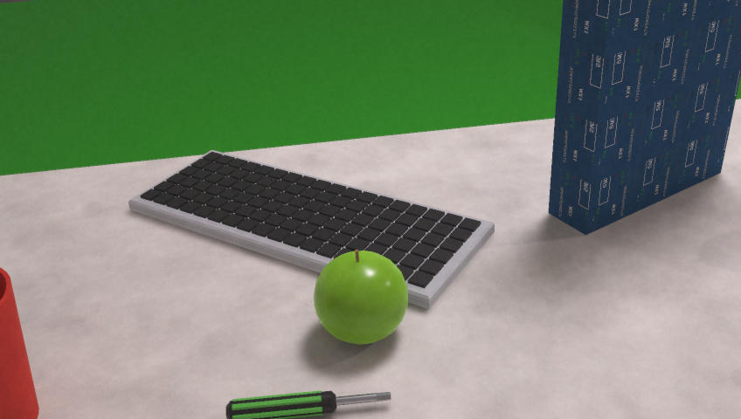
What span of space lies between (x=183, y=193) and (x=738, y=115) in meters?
0.652

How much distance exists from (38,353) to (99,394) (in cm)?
8.3

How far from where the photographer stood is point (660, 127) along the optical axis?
2.272ft

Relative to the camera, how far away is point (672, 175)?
0.736 m

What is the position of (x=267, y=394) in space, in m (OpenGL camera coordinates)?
(-0.076, -0.137, -0.552)

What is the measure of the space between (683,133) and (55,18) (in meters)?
4.515

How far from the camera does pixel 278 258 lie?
69.7 cm

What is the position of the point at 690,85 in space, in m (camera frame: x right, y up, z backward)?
(0.295, 0.114, -0.691)

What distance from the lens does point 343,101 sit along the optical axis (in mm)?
3158

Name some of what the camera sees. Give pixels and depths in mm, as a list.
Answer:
- keyboard [315, 220]: 723 mm

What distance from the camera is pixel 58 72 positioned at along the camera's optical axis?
368.9 cm

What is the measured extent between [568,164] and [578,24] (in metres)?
0.131

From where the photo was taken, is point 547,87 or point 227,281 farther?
point 547,87

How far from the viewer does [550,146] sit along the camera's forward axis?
0.860m

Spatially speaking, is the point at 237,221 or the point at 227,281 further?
the point at 237,221

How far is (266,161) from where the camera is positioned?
0.872 m

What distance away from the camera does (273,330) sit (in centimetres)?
61.4

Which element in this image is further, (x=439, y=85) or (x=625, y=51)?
(x=439, y=85)
